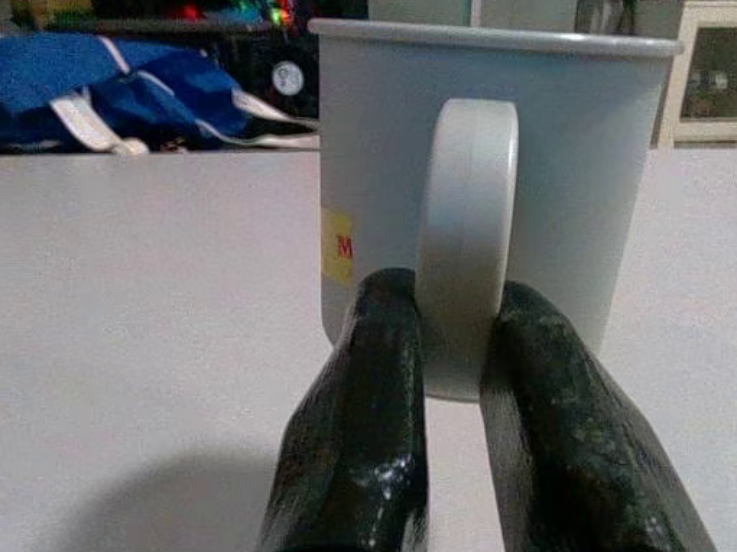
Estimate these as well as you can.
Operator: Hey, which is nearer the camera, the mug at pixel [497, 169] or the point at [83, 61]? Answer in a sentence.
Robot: The nearer to the camera, of the mug at pixel [497, 169] and the point at [83, 61], is the mug at pixel [497, 169].
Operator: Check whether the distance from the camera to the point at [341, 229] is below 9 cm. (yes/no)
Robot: no
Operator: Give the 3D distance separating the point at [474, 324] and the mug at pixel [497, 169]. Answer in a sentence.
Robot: In the real scene, the point at [474, 324] and the mug at pixel [497, 169] are separated by 2.3 cm, point to point.
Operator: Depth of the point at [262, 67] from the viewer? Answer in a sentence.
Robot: Along the camera's viewing axis, the point at [262, 67] is 86.5 cm out.
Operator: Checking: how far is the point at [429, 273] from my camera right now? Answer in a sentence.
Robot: The point at [429, 273] has a depth from the camera of 8.4 cm.
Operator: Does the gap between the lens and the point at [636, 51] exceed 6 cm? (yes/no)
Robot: yes
